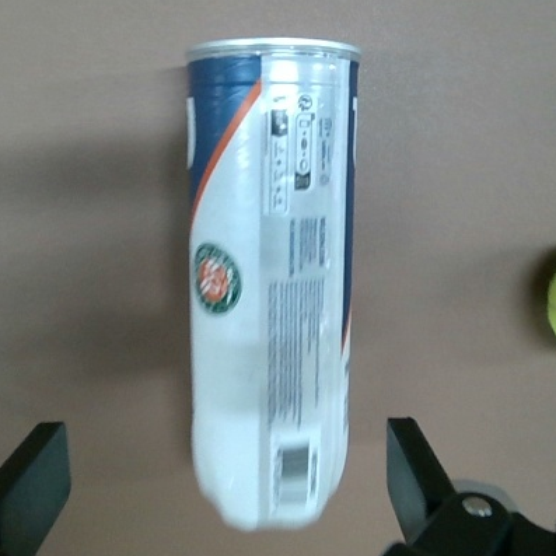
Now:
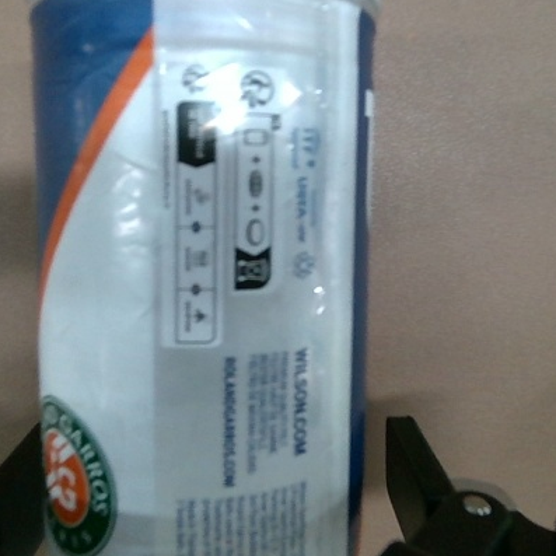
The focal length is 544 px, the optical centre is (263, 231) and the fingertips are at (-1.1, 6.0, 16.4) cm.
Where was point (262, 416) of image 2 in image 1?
[305, 247]
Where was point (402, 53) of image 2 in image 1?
[389, 64]
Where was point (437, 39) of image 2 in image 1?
[409, 56]
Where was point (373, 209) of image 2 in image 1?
[358, 154]
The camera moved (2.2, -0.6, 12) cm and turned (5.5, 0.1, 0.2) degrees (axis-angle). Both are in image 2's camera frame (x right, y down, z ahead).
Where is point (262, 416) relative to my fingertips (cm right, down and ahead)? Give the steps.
Match in image 1: (305, 247)
Lens distortion: small
Without the rotation = (305, 247) rotated by (-5.5, -0.1, -0.2) degrees = (305, 299)
Parallax in y = 299 − 416 = -117 px
Pixels from centre = 299 − 231 = 68 px
Depth = (focal length × move down − pixels from centre × move ahead) / parallax = (544 × (-0.6) − 68 × 12) / (-117) = (-326.4 − 816) / (-117) = -1142.4 / (-117) = 9.8 cm
Right of the camera = (x − centre x) × depth / focal length = (262 − 263) × 9.8 / 544 = 0.0 cm
Down from the camera = (y − centre y) × depth / focal length = (416 − 231) × 9.8 / 544 = 3.3 cm
From the fingertips = (right, down, depth) − fingertips = (0.0, 3.3, 9.8) − (-1.1, 6.0, 16.4) = (1.1, -2.7, -6.6) cm
Between the fingers? no
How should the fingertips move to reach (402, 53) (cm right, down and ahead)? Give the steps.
Match in image 1: (389, 64)
Lens distortion: small
Without the rotation = (389, 64) rotated by (-5.5, -0.1, -0.2) degrees = (384, 119)
Parallax in y = 119 − 53 = 66 px
Pixels from centre = 119 − 231 = -112 px
Depth = (focal length × move down − pixels from centre × move ahead) / parallax = (544 × (-0.6) − (-112) × 12) / 66 = (-326.4 − (-1344)) / 66 = 1017.6 / 66 = 15.4 cm
Right of the camera = (x − centre x) × depth / focal length = (402 − 263) × 15.4 / 544 = 3.9 cm
Down from the camera = (y − centre y) × depth / focal length = (53 − 231) × 15.4 / 544 = -5.0 cm
From the fingertips = (right, down, depth) − fingertips = (3.9, -5.0, 15.4) − (-1.1, 6.0, 16.4) = (5.0, -11.0, -1.0) cm
Between the fingers? no
